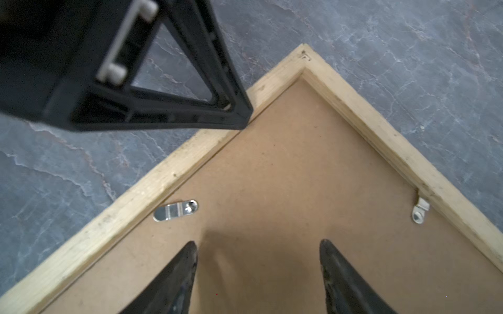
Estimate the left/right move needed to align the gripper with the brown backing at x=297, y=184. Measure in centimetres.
In the left-right direction, the brown backing at x=297, y=184 is displaced from the claw by 3 cm right.
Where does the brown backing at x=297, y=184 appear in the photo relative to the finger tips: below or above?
The brown backing at x=297, y=184 appears above the finger tips in the photo.
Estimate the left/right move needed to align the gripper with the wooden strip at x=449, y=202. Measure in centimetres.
In the left-right direction, the wooden strip at x=449, y=202 is displaced from the claw by 12 cm right.
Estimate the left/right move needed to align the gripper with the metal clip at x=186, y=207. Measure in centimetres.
In the left-right direction, the metal clip at x=186, y=207 is displaced from the claw by 4 cm left.
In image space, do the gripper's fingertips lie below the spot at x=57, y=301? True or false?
False.
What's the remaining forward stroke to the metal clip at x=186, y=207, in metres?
Depth-wise, along the approach, the metal clip at x=186, y=207 lies in front of the fingers by 0.02 m.
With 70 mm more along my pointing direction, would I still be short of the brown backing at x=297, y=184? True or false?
False
